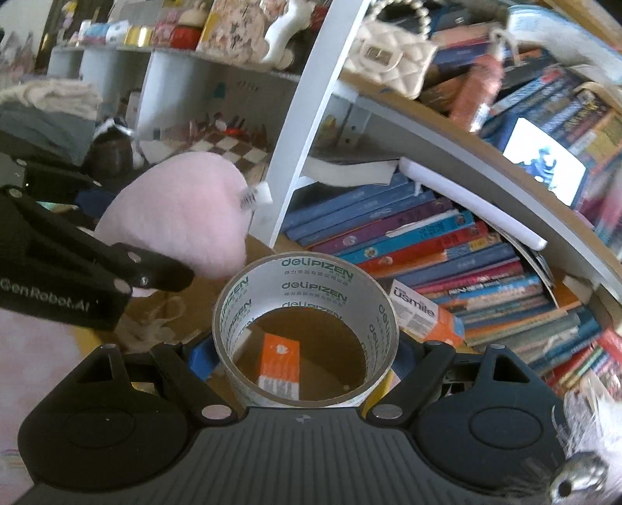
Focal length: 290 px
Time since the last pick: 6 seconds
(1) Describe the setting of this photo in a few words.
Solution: A cluttered room with shelves.
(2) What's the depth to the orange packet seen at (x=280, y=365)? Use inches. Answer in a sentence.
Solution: The estimated depth of the orange packet seen at (x=280, y=365) from the camera is 10.8in.
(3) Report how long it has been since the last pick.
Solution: It has been 6 seconds since the last pick.
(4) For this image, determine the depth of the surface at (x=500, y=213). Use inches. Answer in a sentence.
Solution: Along the camera's viewing axis, the surface at (x=500, y=213) is 10.7in out.
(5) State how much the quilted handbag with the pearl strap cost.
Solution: I can't tell what the handbag cost from a photo.
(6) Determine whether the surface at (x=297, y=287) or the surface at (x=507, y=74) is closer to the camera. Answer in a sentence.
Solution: Of the surface at (x=297, y=287) and the surface at (x=507, y=74), the shallower in depth is the surface at (x=297, y=287).
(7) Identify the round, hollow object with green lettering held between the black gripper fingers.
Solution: It is a roll of tape, with lettering printed around the inside of its core.
